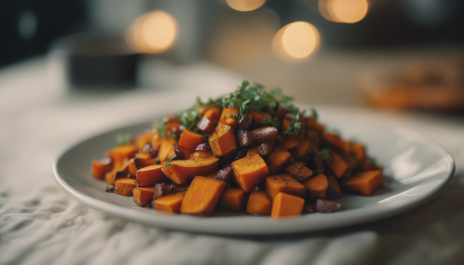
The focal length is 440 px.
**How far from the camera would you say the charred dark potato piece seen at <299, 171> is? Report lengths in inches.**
11.3

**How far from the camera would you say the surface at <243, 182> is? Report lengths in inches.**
10.7

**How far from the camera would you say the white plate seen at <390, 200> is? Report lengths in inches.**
10.7

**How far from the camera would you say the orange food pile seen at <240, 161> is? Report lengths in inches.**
11.2

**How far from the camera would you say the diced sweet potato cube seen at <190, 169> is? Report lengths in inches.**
11.2

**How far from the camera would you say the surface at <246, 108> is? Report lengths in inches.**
12.3

